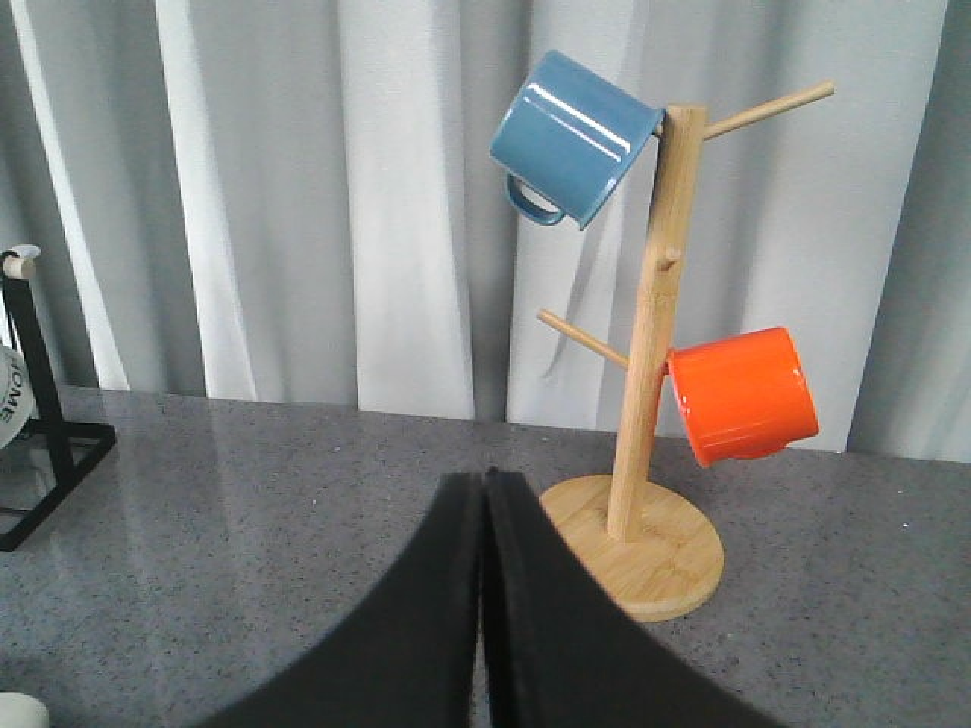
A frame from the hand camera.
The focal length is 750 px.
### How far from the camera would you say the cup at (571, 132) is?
Approximately 37.1 cm

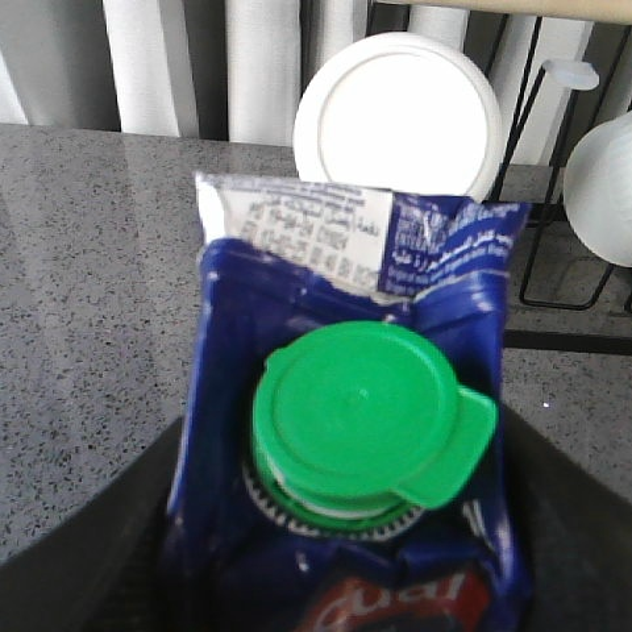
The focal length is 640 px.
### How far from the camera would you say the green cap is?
Approximately 8.4 cm

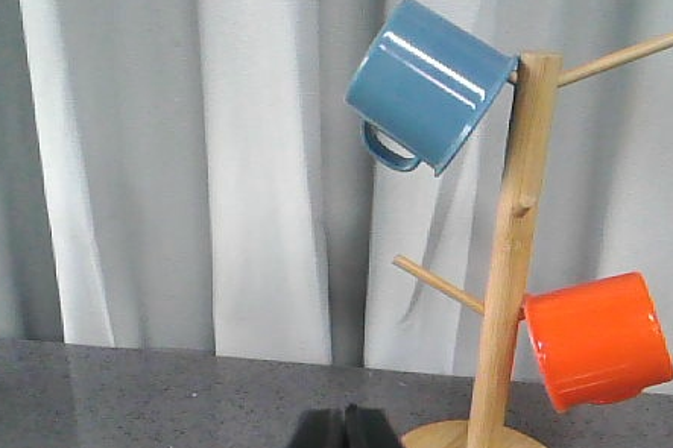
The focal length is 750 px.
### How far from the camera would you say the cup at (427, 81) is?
Approximately 37.4 cm

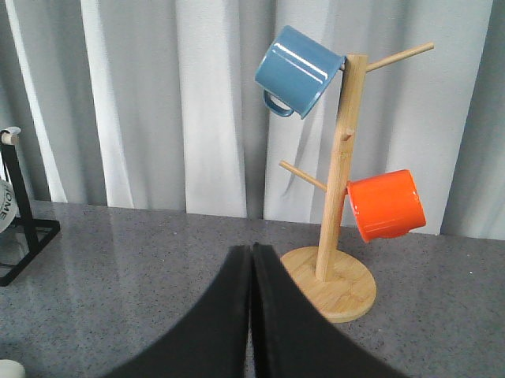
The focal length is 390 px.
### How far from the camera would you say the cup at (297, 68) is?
Approximately 37.0 cm

